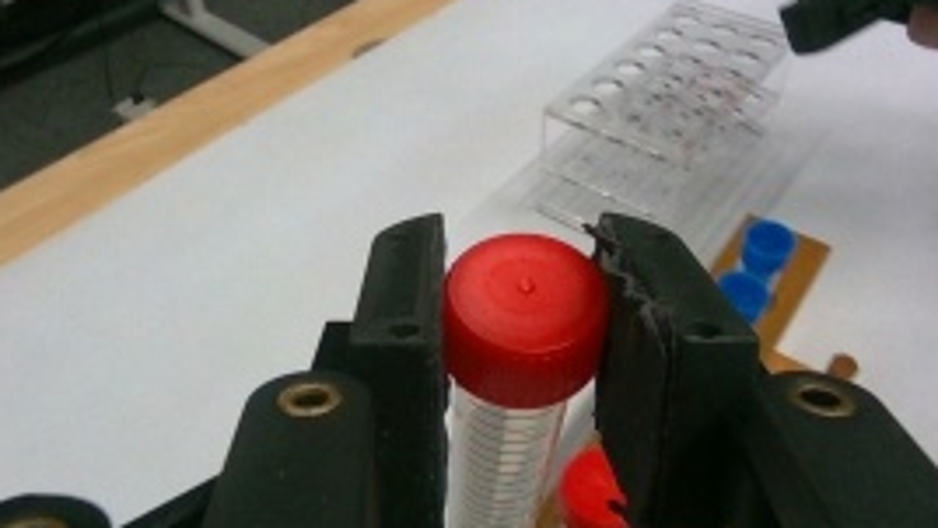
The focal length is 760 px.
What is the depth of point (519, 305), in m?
0.090
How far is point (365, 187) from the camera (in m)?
0.476
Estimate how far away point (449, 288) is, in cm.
9.1
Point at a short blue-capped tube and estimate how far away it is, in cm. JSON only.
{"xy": [754, 288], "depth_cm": 23.9}
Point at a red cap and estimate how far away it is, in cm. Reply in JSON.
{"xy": [523, 295], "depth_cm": 9.1}
